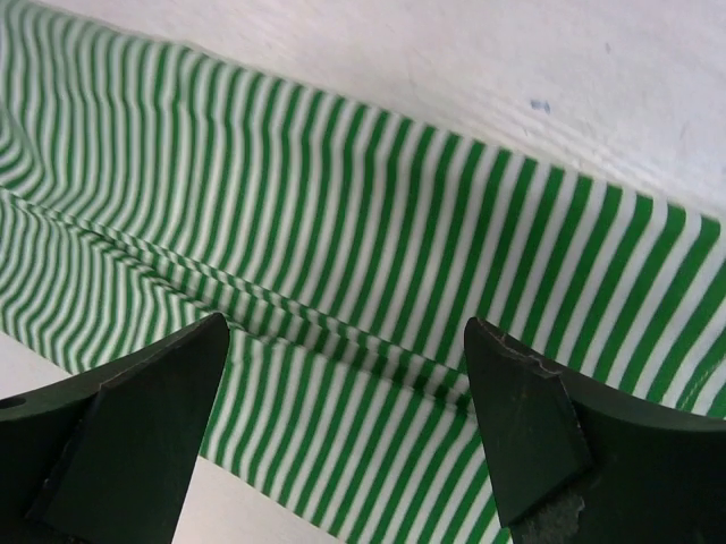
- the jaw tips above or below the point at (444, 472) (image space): Above.
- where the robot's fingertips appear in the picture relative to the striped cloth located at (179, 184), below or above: Below.
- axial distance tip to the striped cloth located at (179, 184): 9.2 centimetres.
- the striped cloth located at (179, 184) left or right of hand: Left.
